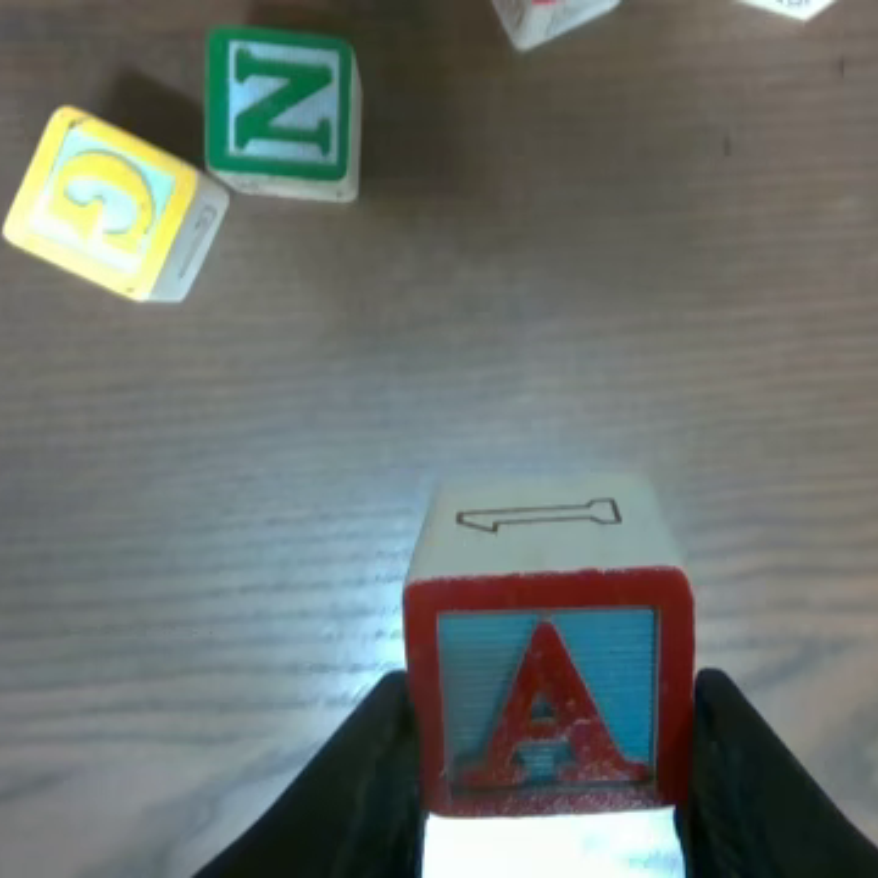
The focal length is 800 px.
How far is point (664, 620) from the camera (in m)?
0.08
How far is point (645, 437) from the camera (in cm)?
21.9
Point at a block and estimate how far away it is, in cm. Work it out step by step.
Pixel: (545, 598)
Opposite edges: (408, 653), (690, 639)
Apparent size = sqrt((690 - 408)**2 + (653 - 639)**2) = 282 px
True size ~ 2.9 cm
Distance = focal length * true size / apparent size = 800 * 2.9 / 282 = 8.2 cm
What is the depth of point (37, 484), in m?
0.20
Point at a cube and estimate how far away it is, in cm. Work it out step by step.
Pixel: (284, 93)
Opposite edges: (208, 114), (359, 114)
Apparent size = 359 - 208 = 151 px
True size ~ 3.0 cm
Distance = focal length * true size / apparent size = 800 * 3.0 / 151 = 15.9 cm
